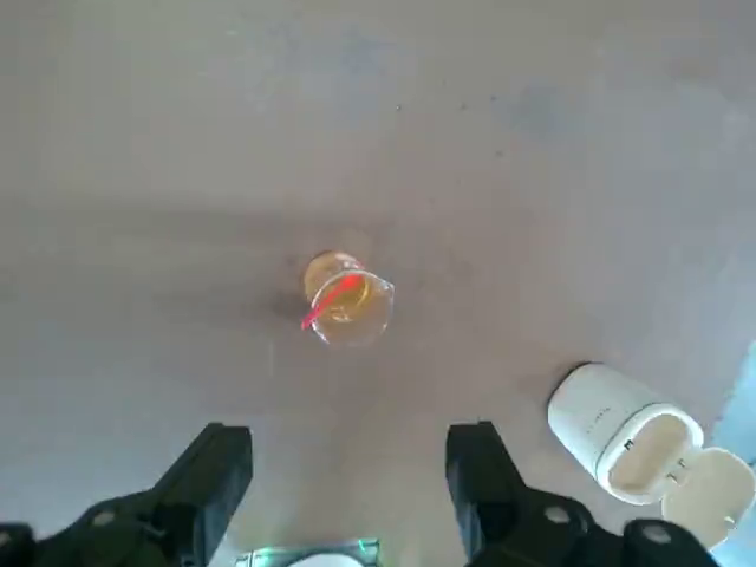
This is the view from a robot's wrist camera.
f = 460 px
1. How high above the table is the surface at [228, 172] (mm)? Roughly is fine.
0
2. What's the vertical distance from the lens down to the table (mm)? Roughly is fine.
484
